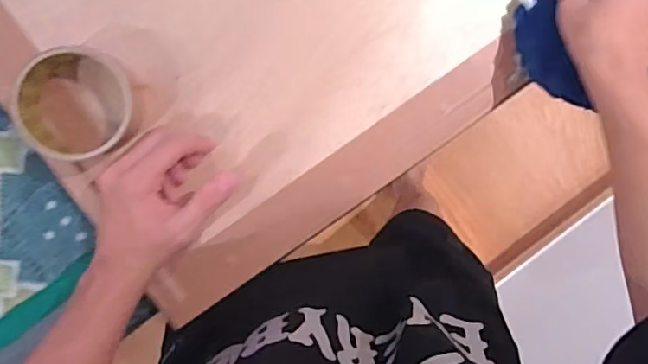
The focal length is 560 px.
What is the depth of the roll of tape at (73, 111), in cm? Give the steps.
Edge pixels: (13, 108), (134, 108)
Physical span ≈ 9.4 cm
Span in the image = 134 - 13 = 121 px
Depth = focal length * physical span / span in the image = 560 * 9.4 / 121 = 43.5 cm
